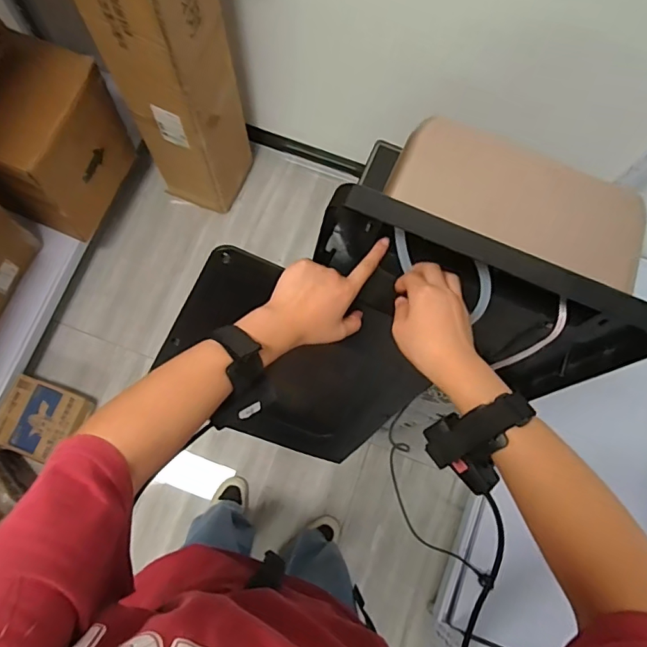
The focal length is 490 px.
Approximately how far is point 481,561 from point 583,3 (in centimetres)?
137.6

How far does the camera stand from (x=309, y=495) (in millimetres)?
1386

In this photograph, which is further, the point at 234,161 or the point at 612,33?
the point at 234,161

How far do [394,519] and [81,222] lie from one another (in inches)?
47.98

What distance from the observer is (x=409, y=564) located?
1.349m

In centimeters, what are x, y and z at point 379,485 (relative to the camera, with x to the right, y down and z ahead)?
(15.7, 48.1, 142.4)

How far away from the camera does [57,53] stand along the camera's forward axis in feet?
3.700

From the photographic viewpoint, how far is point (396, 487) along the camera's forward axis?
141.9 cm

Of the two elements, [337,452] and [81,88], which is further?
[81,88]

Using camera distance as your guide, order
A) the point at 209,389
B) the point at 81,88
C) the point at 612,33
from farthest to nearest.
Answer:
the point at 612,33 > the point at 81,88 > the point at 209,389

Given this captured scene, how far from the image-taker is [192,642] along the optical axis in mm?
270

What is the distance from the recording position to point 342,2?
132.9 cm

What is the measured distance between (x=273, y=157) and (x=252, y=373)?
1.375m

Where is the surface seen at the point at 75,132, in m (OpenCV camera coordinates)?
(-0.599, -0.453, 1.150)

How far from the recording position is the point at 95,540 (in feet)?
0.949

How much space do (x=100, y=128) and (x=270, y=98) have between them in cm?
50.5

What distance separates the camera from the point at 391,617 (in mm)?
1307

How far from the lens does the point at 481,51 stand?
1358 millimetres

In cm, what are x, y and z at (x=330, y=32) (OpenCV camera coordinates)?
(1.1, -78.4, 138.1)

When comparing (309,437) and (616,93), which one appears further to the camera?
(616,93)

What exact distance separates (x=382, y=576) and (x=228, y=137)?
51.97 inches

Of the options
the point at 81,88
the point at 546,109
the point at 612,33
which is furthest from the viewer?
the point at 546,109

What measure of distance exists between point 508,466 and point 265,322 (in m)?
0.239
